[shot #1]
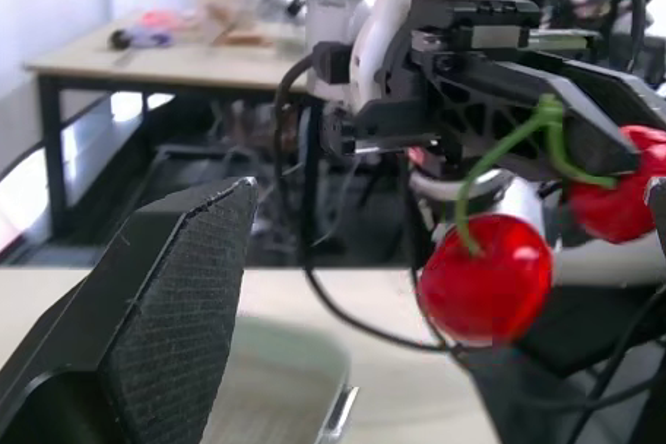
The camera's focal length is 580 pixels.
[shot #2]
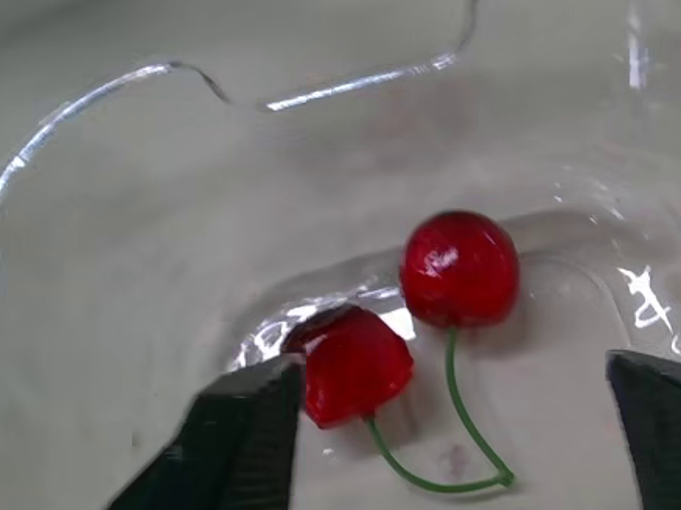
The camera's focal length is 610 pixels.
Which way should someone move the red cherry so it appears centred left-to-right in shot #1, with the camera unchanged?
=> Left
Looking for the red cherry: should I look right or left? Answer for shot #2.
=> Right
